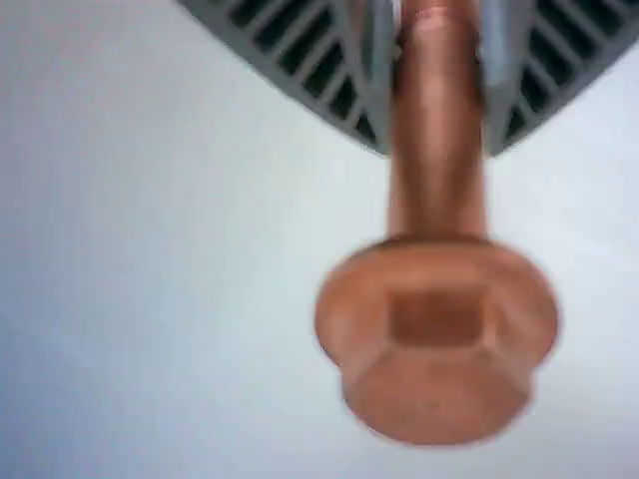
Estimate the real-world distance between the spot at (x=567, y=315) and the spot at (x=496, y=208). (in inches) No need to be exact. 2 inches
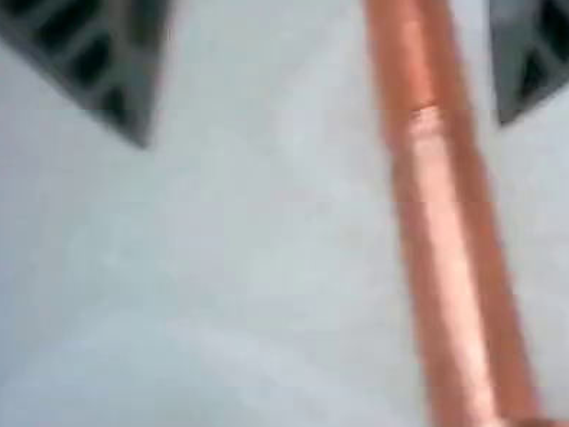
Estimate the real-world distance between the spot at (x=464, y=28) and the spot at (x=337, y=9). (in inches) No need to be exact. 1 inch
